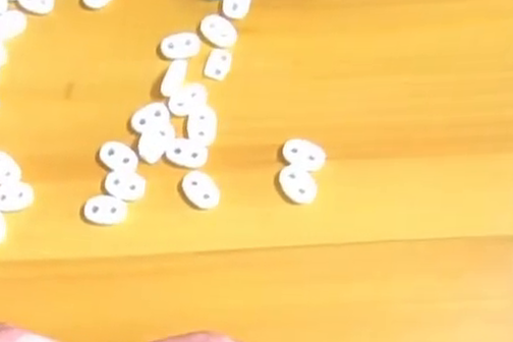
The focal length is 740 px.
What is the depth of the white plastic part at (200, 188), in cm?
41.9
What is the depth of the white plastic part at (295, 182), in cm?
41.4
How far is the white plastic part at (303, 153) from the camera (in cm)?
42.1
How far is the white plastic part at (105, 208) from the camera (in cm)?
41.9
